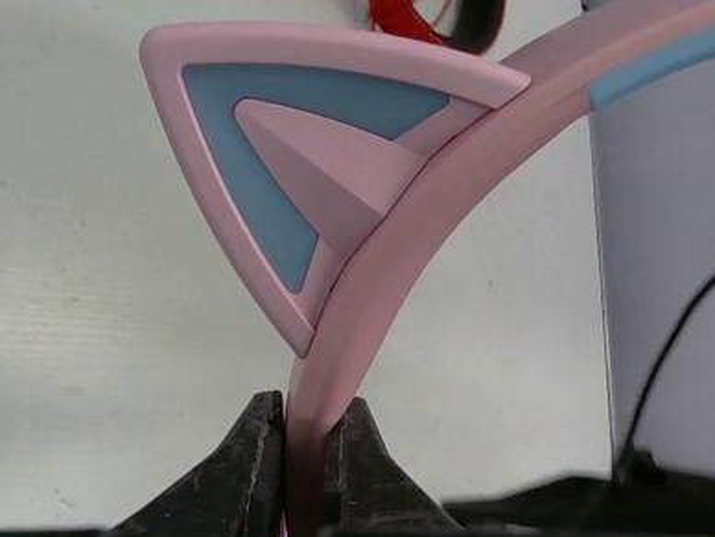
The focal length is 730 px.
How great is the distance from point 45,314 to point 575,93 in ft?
0.99

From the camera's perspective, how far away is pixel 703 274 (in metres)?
0.74

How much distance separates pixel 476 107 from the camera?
104mm

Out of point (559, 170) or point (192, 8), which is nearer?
point (192, 8)

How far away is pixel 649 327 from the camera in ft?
2.52

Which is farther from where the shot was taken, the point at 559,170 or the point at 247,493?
the point at 559,170

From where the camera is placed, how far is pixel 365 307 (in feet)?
0.37

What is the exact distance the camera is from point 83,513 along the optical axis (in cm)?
33.5

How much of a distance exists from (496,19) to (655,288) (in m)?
0.34

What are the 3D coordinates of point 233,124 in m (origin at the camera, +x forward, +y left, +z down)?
(0.106, 0.018, -0.020)

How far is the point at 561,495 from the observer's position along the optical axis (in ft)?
1.05

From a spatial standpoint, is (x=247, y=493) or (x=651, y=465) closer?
(x=247, y=493)

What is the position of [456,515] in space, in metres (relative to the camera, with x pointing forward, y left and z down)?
(0.298, -0.042, 0.104)

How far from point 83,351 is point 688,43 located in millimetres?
315

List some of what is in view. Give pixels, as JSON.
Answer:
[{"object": "pink band", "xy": [400, 235]}]

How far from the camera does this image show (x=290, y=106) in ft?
0.34

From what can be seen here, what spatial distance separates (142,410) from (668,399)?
0.58m

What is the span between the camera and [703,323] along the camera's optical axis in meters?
0.73
